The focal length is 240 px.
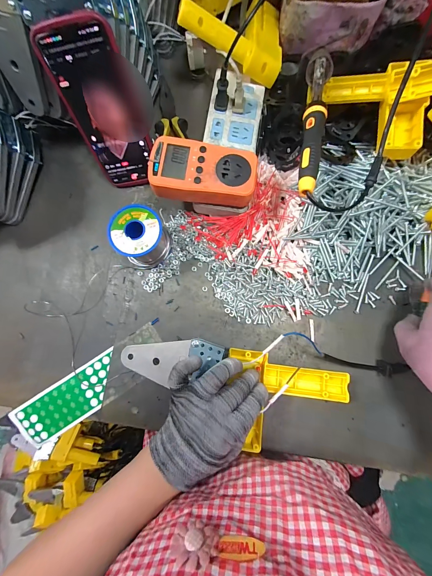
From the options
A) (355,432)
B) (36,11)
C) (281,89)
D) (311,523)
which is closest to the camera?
(311,523)

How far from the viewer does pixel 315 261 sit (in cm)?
33.9

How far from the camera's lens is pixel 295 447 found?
0.31 meters

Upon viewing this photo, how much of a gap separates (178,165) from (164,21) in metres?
0.27

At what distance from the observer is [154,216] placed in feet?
0.99

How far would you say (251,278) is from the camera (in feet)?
1.12

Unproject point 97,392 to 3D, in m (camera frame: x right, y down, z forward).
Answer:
(-0.160, 0.141, 0.330)

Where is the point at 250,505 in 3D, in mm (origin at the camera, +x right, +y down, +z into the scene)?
(32, 203, 228)

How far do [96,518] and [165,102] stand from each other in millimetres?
552

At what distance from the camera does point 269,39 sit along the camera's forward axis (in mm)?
340

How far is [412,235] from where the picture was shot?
33.1 centimetres

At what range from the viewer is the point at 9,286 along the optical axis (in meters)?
0.36

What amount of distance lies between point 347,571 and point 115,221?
379mm

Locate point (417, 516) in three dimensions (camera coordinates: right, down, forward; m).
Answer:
(0.823, 0.930, 0.995)

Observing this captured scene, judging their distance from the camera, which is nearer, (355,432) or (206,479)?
(206,479)

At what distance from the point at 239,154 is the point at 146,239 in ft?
0.50

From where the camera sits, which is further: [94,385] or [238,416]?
[94,385]

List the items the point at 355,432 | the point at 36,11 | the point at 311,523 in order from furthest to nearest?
1. the point at 355,432
2. the point at 36,11
3. the point at 311,523

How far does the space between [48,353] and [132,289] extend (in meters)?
0.14

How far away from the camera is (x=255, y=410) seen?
254 millimetres

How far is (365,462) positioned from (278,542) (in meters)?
0.17

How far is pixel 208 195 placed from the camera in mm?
296

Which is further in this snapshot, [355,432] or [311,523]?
[355,432]
